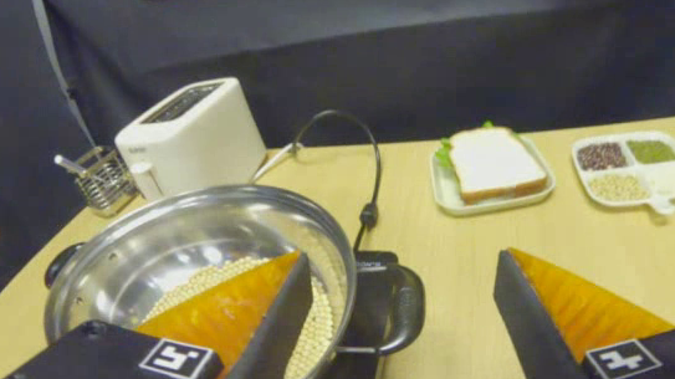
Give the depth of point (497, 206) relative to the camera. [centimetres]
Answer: around 44.3 cm
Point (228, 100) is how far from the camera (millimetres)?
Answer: around 572 mm
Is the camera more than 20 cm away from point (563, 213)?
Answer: yep
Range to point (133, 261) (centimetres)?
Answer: around 33.7 cm
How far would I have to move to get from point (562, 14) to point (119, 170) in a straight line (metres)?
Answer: around 0.825 m
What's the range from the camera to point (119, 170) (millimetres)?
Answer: around 633 mm
